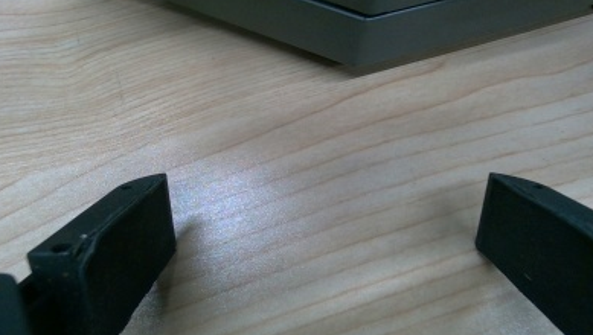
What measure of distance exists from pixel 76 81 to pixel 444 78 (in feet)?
0.602

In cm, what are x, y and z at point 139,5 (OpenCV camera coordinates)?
(-9.2, -9.5, 19.1)

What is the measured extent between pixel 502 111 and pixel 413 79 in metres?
0.042

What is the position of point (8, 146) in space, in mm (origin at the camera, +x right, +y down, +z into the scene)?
(-131, -9, 147)

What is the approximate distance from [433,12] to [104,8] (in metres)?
0.180

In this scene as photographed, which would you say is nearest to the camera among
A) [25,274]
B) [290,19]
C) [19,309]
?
[19,309]

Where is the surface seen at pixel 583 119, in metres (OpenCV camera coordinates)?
(0.129, -0.022, 0.149)

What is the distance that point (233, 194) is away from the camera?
0.444 ft

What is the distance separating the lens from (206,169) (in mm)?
141

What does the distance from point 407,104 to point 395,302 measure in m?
0.088

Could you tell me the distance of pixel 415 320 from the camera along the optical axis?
4.43 inches

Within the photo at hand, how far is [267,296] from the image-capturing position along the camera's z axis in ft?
0.383

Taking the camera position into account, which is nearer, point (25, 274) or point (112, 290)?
point (112, 290)

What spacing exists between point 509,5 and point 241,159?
141mm

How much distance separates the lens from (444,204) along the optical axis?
13.2 centimetres

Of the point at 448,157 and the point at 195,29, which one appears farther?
the point at 195,29

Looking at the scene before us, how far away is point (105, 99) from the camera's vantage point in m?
0.160

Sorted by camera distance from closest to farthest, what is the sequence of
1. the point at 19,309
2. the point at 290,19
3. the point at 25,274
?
the point at 19,309, the point at 25,274, the point at 290,19

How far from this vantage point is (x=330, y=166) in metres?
0.141

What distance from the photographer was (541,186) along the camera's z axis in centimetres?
8.7

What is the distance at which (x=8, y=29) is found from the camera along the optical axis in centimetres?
18.4

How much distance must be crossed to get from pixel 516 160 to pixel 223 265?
128 millimetres

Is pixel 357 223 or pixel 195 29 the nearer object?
pixel 357 223
